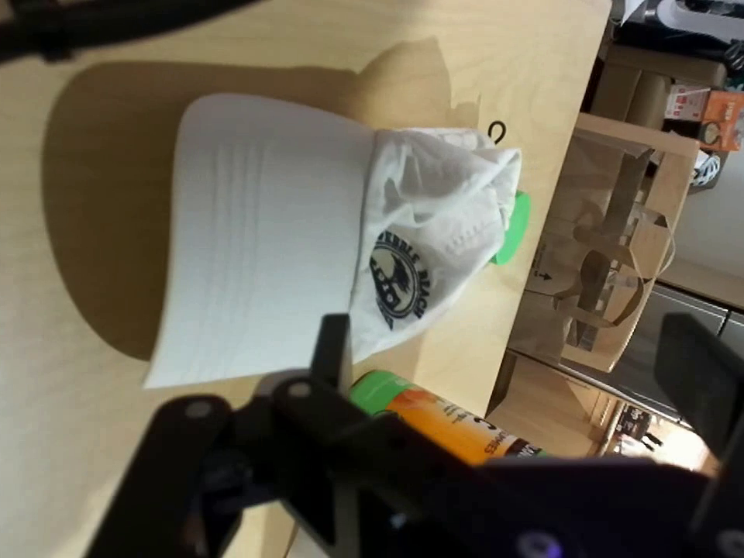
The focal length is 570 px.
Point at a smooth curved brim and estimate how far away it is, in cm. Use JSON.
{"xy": [271, 157], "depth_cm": 19.7}
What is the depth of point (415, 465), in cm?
8.7
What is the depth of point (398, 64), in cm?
29.7
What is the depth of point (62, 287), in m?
0.18
